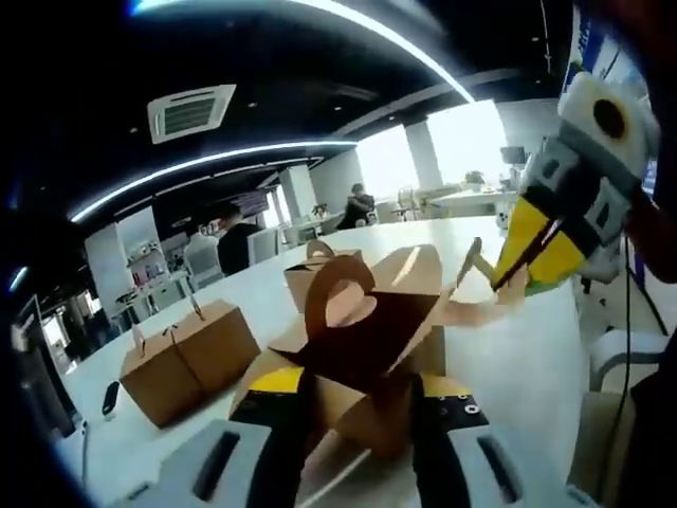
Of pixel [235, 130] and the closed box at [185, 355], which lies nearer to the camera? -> closed box at [185, 355]
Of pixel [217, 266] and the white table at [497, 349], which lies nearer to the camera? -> white table at [497, 349]
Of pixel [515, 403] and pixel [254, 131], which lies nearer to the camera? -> pixel [515, 403]
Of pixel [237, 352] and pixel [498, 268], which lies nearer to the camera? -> pixel [498, 268]
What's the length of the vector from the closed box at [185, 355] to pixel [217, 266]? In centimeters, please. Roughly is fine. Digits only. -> 260
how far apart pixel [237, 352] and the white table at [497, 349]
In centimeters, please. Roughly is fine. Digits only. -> 30
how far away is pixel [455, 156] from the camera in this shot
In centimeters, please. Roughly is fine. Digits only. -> 355
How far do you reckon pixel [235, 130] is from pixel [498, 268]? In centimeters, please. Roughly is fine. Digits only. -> 382
